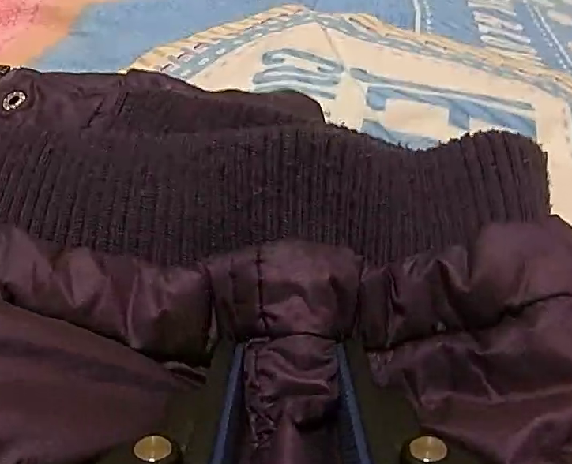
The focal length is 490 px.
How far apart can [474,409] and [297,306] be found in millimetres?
49

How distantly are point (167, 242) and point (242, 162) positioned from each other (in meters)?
0.031

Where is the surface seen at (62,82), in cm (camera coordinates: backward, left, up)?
(-17.2, 8.8, 5.9)

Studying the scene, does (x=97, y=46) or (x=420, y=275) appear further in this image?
(x=97, y=46)

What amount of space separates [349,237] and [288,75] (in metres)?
0.160

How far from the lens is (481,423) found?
0.098m

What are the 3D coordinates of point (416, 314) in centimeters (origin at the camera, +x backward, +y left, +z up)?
(-11.8, -3.3, -2.1)

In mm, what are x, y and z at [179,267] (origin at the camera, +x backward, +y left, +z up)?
(-125, 28, -9)

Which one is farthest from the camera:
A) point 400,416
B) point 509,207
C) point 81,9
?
point 81,9

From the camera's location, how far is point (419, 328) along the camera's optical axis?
11.8cm

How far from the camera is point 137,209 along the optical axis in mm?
132

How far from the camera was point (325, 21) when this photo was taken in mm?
325

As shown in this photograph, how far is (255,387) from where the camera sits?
107mm

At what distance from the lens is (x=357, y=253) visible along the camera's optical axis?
127 mm

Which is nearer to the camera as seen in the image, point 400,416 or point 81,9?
point 400,416

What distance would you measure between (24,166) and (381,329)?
11.7 cm

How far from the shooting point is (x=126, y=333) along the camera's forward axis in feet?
0.389

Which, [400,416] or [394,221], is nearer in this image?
[400,416]

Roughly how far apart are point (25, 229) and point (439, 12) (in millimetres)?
359

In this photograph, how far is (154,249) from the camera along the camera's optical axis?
5.04 inches

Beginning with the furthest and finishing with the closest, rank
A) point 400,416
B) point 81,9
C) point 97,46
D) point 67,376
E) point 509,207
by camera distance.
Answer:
point 81,9 → point 97,46 → point 509,207 → point 67,376 → point 400,416

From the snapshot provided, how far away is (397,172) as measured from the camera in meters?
0.137
